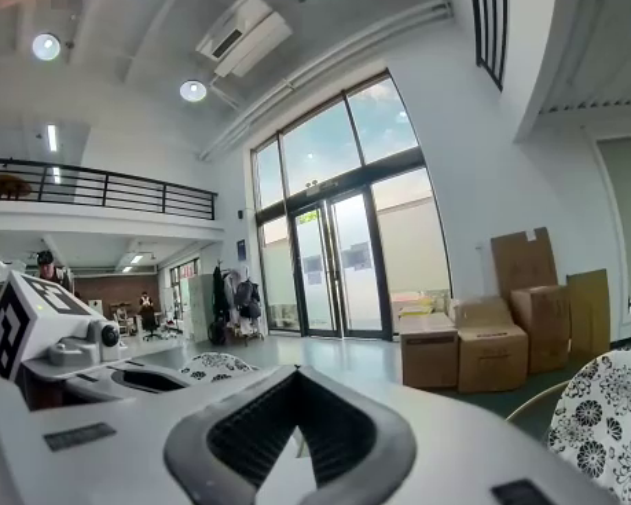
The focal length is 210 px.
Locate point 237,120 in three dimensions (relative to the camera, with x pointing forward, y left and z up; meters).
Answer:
(3.924, 1.653, 2.891)

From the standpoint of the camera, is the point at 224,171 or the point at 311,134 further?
the point at 224,171

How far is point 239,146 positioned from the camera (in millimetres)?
4484

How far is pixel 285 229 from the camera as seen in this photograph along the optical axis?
403.9 cm

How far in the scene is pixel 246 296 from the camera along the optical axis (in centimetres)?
344.5

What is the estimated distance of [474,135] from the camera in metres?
2.081

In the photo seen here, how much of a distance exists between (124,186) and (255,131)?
2893 millimetres

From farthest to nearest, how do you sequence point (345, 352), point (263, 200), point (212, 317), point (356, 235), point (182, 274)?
point (182, 274) → point (263, 200) → point (212, 317) → point (356, 235) → point (345, 352)

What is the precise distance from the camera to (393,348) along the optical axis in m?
2.489

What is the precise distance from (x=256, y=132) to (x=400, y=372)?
4931 mm

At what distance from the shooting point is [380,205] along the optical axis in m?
3.098

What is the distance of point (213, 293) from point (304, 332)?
1.842 metres

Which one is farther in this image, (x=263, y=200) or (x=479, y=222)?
(x=263, y=200)

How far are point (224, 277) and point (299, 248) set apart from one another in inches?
57.93

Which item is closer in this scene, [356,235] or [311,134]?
[356,235]

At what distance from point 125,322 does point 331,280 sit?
18.388 feet

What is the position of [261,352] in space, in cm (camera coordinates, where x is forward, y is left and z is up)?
(284.8, 79.1, -150.5)

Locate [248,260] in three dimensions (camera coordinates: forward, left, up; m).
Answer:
(4.098, 1.374, -0.165)

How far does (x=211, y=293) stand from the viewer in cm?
390.5

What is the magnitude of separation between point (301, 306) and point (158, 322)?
4.444 metres

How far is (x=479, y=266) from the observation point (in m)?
2.088

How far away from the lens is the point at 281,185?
13.617 ft

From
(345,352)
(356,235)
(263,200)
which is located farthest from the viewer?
(263,200)
